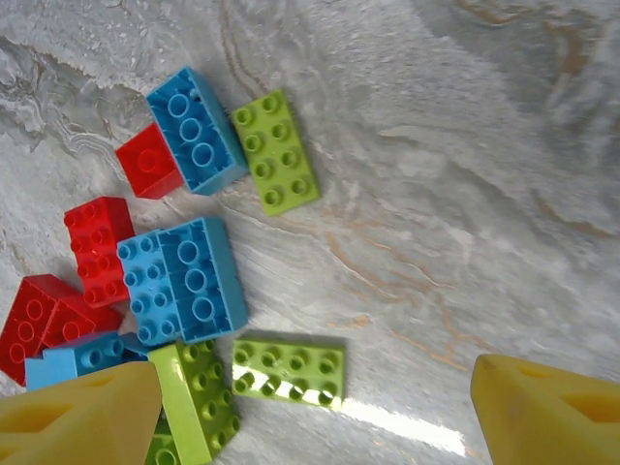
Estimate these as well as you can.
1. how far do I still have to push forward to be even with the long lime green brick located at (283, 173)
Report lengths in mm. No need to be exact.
130 millimetres in the pointing direction.
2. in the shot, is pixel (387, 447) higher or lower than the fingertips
Pixel (387, 447) is lower in the shot.
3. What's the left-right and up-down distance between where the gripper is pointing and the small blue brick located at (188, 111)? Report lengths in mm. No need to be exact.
I'd say 68 millimetres left and 44 millimetres up.
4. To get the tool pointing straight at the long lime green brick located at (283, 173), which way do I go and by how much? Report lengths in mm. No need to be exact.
Adjust 16 millimetres left and 13 millimetres up.
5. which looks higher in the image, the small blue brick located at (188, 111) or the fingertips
The small blue brick located at (188, 111) is higher in the image.
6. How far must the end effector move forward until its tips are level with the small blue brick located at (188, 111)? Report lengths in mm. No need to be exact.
146 millimetres from the fingertips.
